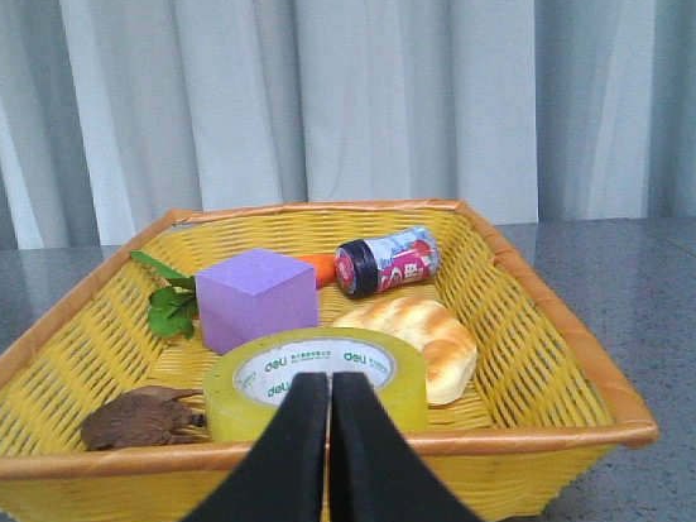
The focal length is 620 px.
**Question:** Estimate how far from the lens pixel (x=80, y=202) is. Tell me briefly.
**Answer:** 0.764 meters or so.

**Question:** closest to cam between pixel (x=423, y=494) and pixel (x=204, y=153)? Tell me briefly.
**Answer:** Pixel (x=423, y=494) is closer to the camera.

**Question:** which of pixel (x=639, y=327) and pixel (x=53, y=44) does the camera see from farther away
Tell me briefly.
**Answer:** The farther one is pixel (x=53, y=44).

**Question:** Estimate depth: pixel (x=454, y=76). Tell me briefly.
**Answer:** Maybe 0.702 meters.

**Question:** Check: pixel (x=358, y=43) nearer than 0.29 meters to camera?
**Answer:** nope

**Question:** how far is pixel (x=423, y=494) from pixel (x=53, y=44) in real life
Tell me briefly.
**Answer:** They're about 0.758 meters apart.

